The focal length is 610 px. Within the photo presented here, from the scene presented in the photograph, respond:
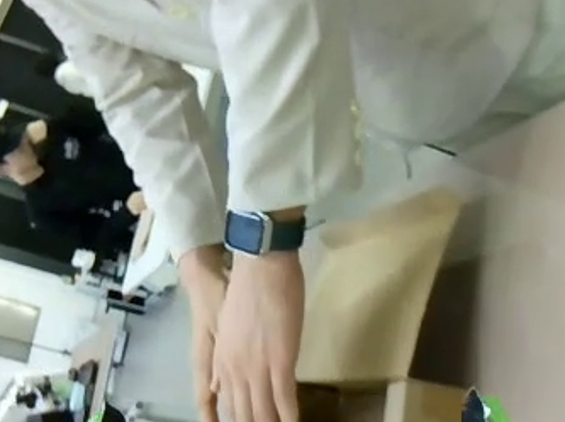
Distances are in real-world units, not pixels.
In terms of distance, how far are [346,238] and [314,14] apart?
363 mm

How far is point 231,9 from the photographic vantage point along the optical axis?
1.410 ft

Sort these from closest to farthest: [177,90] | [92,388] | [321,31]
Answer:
1. [321,31]
2. [177,90]
3. [92,388]

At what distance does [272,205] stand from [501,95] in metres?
0.352

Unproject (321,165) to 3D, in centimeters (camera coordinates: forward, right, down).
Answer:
(44.6, 2.8, -3.3)

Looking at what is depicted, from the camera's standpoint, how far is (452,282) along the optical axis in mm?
615

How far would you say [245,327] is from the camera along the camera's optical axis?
1.566ft

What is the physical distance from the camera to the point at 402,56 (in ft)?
2.021

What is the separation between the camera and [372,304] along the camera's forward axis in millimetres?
608

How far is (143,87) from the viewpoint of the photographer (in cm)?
70.6

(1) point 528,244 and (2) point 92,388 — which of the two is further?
(2) point 92,388

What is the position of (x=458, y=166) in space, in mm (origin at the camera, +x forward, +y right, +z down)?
(660, 193, -49)

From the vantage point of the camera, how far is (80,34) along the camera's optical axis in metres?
0.693

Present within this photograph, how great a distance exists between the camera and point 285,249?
0.472 meters

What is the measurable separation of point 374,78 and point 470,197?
16.2 centimetres

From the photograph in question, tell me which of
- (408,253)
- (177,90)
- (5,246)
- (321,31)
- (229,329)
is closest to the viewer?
(321,31)

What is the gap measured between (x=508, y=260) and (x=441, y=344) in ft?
0.374

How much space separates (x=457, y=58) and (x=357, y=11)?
0.120 meters

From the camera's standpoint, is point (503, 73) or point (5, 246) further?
point (5, 246)

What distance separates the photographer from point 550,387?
0.455 meters

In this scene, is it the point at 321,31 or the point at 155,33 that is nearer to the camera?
the point at 321,31

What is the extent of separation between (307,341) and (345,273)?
3.48 inches

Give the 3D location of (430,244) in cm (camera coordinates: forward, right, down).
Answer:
(57.2, 13.9, 3.2)
